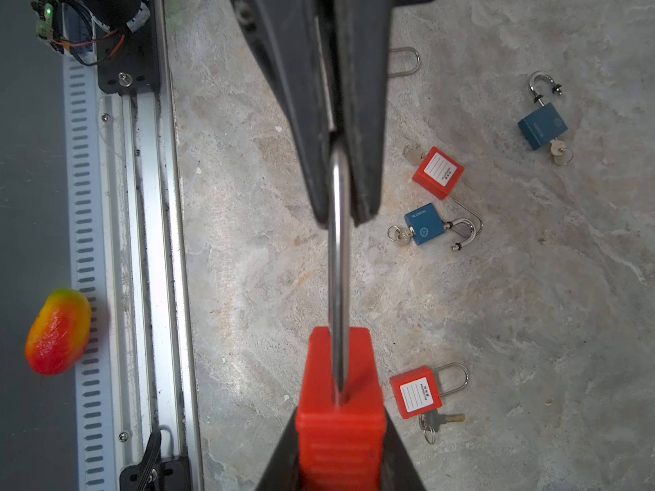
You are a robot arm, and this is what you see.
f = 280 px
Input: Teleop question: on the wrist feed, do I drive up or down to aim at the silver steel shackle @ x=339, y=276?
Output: Up.
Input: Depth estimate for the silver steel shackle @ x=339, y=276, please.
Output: Around 0.060 m.
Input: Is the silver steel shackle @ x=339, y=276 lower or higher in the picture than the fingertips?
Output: Higher.
